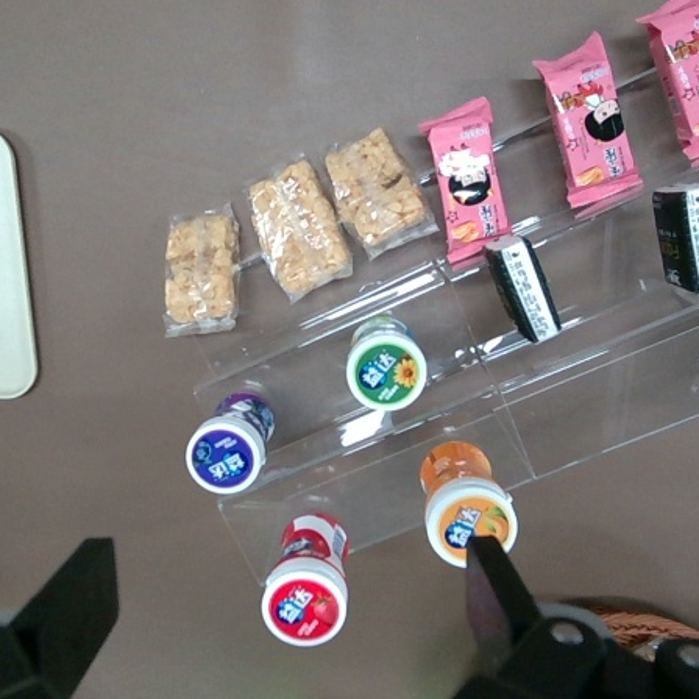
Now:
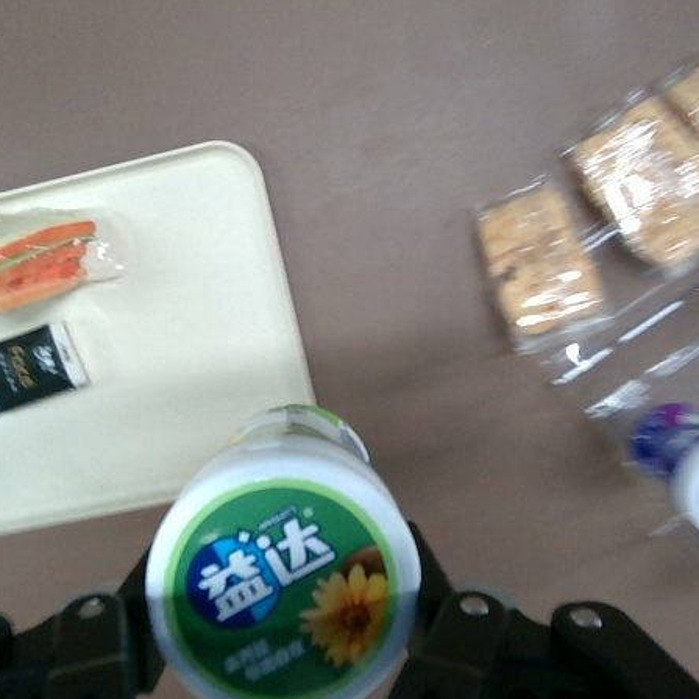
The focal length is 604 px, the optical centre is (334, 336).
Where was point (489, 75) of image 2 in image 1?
[199, 116]
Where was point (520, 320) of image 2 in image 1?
[169, 310]
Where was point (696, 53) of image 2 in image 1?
[358, 133]
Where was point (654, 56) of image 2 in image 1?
[326, 128]
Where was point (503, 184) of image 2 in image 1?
[199, 204]
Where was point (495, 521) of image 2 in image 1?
[163, 463]
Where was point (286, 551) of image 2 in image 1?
out of view
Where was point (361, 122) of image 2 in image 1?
[97, 133]
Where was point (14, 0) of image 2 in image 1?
out of view
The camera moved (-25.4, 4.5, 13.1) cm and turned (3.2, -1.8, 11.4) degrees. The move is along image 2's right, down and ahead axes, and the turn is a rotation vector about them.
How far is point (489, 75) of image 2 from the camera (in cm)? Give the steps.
Match in image 1: (199, 116)
Lens distortion: small
With the camera's turn undone = (199, 116) rotated by (-3.2, 1.8, -11.4) degrees = (184, 183)
Parallax in x = 184 − 489 = -305 px
Pixels from centre = 184 − 334 = -150 px
Depth = (focal length × move right − pixels from centre × move ahead) ÷ parallax = (604 × (-25.4) − (-150) × 13.1) ÷ (-305) = (-15341.6 − (-1965)) ÷ (-305) = -13376.6 ÷ (-305) = 43.9 cm
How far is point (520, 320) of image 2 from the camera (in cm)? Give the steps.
Match in image 1: (169, 310)
Lens distortion: small
With the camera's turn undone = (169, 310) rotated by (-3.2, 1.8, -11.4) degrees = (190, 375)
Parallax in x = 190 − 520 = -330 px
Pixels from centre = 190 − 334 = -144 px
Depth = (focal length × move right − pixels from centre × move ahead) ÷ parallax = (604 × (-25.4) − (-144) × 13.1) ÷ (-330) = (-15341.6 − (-1886.4)) ÷ (-330) = -13455.2 ÷ (-330) = 40.8 cm
